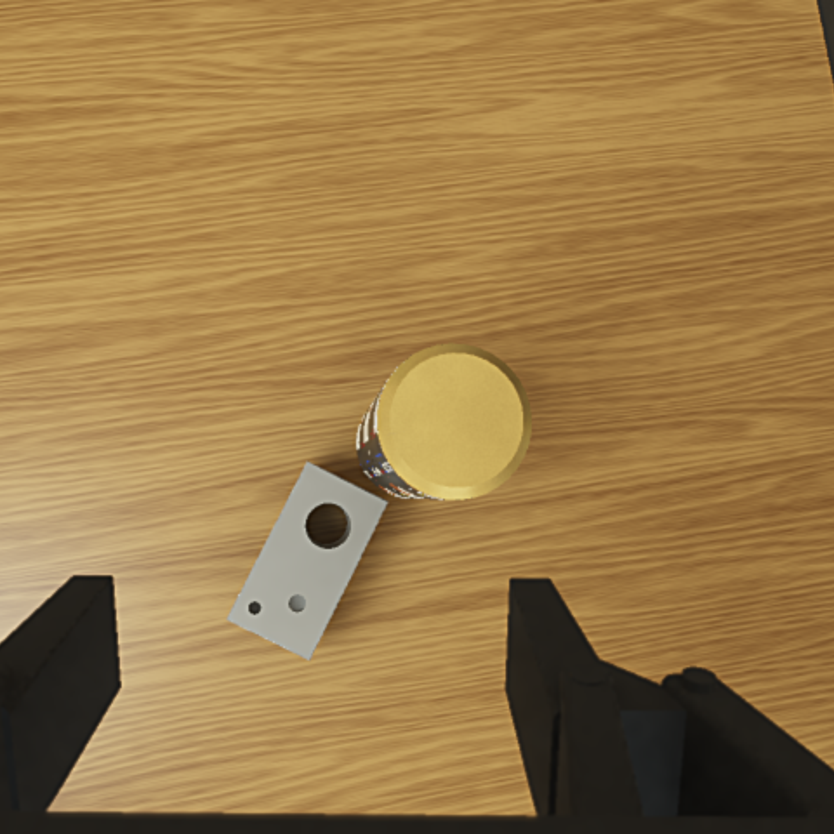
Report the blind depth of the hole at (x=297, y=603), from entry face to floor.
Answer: about 0.5 cm
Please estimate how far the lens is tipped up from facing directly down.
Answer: about 9°
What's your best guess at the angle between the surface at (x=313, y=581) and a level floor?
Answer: about 0°
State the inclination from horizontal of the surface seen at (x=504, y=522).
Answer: about 0°
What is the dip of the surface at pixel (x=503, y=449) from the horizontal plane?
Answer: about 0°
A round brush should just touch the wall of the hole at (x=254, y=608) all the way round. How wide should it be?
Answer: about 0.6 cm
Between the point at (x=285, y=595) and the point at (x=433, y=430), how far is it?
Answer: about 12.6 cm
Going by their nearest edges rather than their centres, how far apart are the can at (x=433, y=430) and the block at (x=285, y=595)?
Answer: about 0.5 cm
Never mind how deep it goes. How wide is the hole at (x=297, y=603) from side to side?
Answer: about 0.7 cm
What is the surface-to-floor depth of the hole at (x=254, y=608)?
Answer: about 0.8 cm
